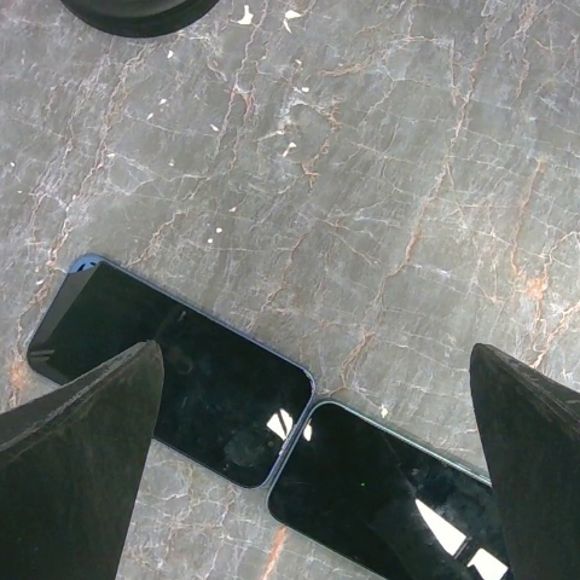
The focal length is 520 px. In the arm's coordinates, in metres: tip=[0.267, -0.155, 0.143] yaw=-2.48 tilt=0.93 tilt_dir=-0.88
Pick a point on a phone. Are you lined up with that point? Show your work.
Phone: at (236, 399)
Spot straight below the gripper: (331, 338)
Error right in the picture ≈ -0.051 m
Error up in the picture ≈ -0.031 m
Picture right, in the arm's axes = (cos(yaw), sin(yaw)) = (cos(-2.48), sin(-2.48)) = (-0.789, -0.614)
Picture up, in the arm's axes = (-sin(yaw), cos(yaw)) = (0.614, -0.789)
Move = error right × picture right + error up × picture up = -0.051 × (-0.789, -0.614) + (-0.031) × (0.614, -0.789) = (0.021, 0.056) m
Target = tip + move = (0.267, -0.155) + (0.021, 0.056) = (0.288, -0.099) m
Distance to move = √(0.021² + 0.056²) = 0.060 m
Lined up (within 0.02 m)? 0.060 ≥ 0.02, so no
